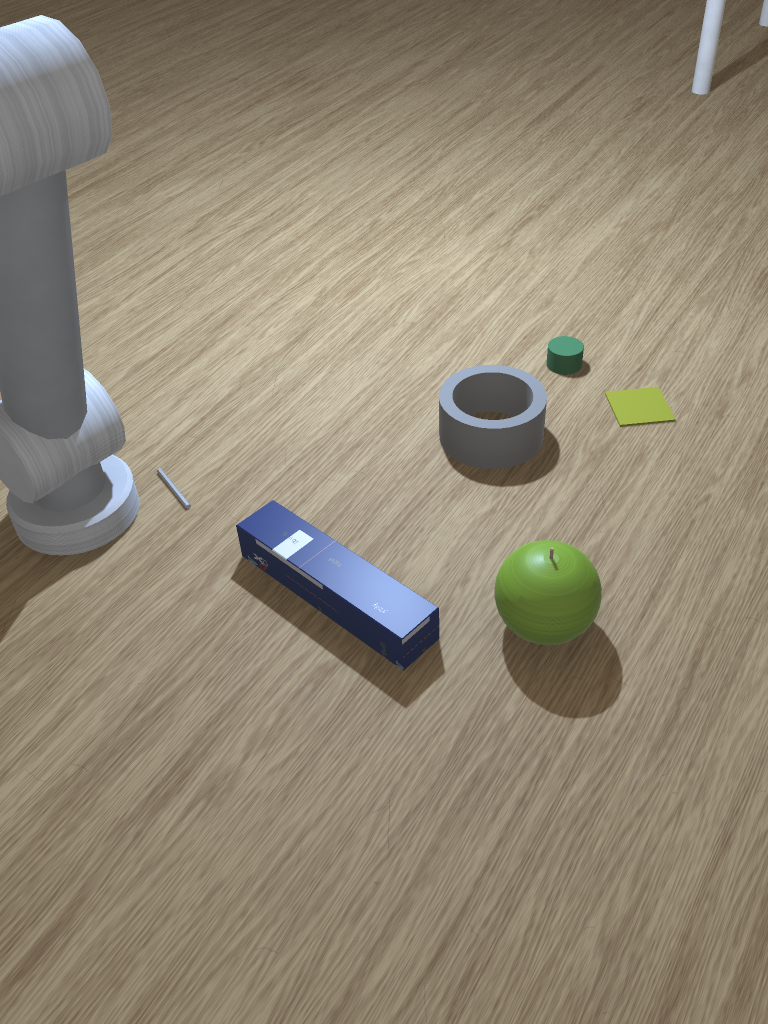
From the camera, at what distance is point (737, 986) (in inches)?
22.08

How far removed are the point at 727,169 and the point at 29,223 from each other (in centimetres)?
107.2

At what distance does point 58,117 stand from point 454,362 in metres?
0.55

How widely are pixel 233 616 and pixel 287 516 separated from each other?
0.313 ft

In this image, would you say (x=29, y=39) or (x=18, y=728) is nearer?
(x=29, y=39)

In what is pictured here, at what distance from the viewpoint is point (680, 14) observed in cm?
187.2

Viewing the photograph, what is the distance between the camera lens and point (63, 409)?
2.487 ft

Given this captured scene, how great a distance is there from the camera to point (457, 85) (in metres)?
1.64

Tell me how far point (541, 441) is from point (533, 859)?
0.42 metres

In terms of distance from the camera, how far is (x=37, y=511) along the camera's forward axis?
2.752ft

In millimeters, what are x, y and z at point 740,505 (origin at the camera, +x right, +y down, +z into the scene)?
(316, -6, 857)

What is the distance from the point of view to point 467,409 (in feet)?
3.16

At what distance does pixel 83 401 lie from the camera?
0.78 meters

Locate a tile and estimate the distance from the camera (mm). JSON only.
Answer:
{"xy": [639, 406], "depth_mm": 964}

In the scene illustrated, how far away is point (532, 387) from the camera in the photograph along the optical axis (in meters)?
0.92

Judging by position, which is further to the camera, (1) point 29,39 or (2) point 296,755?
(2) point 296,755

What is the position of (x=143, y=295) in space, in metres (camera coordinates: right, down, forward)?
(-0.291, -0.262, 1.172)
